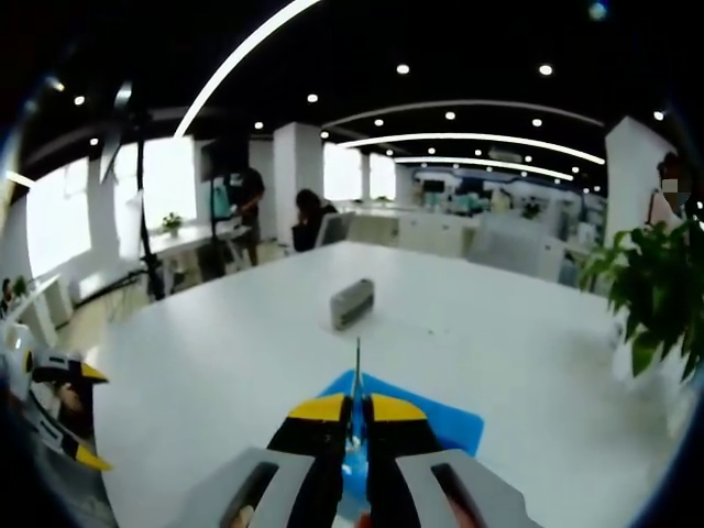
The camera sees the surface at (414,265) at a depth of 81.0 centimetres.
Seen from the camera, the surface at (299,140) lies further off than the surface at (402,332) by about 324.8 centimetres.
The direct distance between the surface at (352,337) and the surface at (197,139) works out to 500.5 centimetres.
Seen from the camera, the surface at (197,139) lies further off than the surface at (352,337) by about 272.8 centimetres.
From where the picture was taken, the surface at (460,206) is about 486.2 centimetres away.
